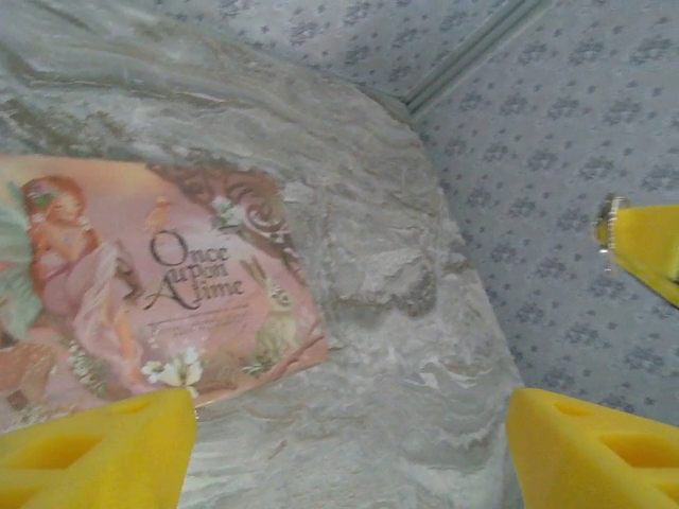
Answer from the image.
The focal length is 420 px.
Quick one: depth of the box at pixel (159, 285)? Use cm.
Somewhere near 27.6 cm.
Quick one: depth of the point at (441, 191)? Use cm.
Somewhere near 77.6 cm.
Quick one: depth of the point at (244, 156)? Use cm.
Somewhere near 49.2 cm.
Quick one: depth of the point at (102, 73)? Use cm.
Somewhere near 41.5 cm.
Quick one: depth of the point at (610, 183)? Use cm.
Somewhere near 63.5 cm.
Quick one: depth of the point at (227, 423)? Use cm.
Somewhere near 35.1 cm.
